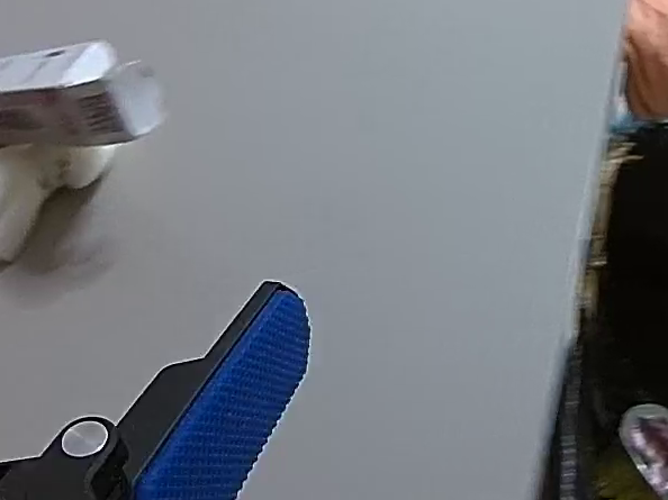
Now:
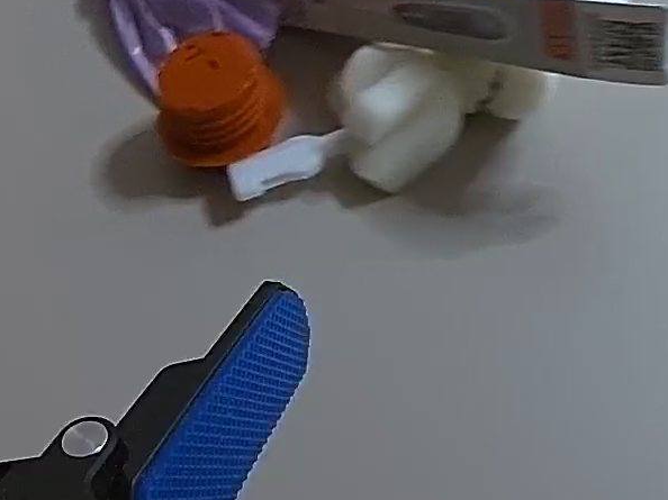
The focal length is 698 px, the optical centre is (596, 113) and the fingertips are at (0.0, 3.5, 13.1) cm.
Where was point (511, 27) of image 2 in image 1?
[42, 117]
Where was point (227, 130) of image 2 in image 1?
out of view
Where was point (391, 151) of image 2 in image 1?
out of view
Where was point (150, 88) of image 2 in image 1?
out of view
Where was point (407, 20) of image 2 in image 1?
[3, 125]
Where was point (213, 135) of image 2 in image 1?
out of view
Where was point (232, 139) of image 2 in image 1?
out of view
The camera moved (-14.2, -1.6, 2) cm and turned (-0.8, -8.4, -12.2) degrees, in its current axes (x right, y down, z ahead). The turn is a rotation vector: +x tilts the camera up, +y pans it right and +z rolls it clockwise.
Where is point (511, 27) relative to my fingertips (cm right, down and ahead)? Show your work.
Same point in image 1: (42, 117)
Lens distortion: too large to triangulate
Depth by eye ≈ 20.1 cm
Right of the camera = (x − centre x) × depth ÷ focal length = (511 − 596) × 20.1 ÷ 698 = -2.4 cm
Down from the camera = (y − centre y) × depth ÷ focal length = (27 − 113) × 20.1 ÷ 698 = -2.5 cm
Offset = (right, down, depth) − fingertips = (-2.4, -2.5, 20.1) − (0.0, 3.5, 13.1) = (-2.4, -6.0, 7.0) cm
Is that point where the fingertips would close? no
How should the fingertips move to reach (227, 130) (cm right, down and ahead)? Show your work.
Same point in image 1: out of view, so can't triangulate
Depth by eye ≈ 18.9 cm
Right of the camera ≈ -11.1 cm
Down from the camera ≈ 0.5 cm
Offset = (right, down, depth) − fingertips = (-11.1, 0.5, 18.9) − (0.0, 3.5, 13.1) = (-11.1, -3.0, 5.8) cm
Is that point where the fingertips would close? no
